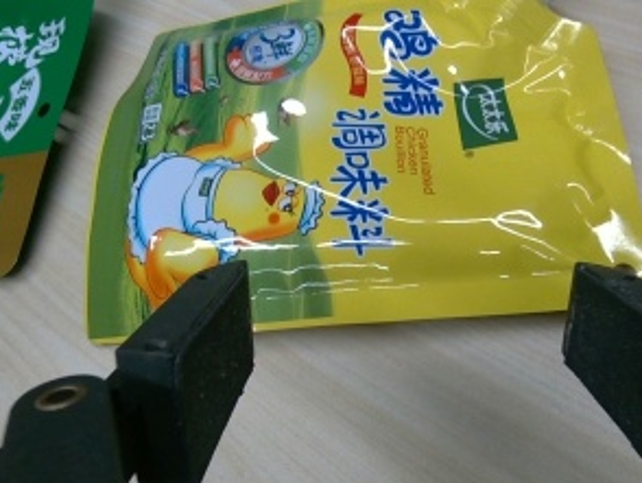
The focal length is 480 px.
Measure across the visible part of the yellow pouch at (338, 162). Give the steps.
Physical size ≈ 20.1 cm
Edge pixels: (96, 180), (623, 142)
Size in the image = sqrt((623 - 96)^2 + (180 - 142)^2) = 528 px
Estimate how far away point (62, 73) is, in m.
0.221
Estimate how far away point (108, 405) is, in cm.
6.1
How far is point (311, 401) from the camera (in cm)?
15.8
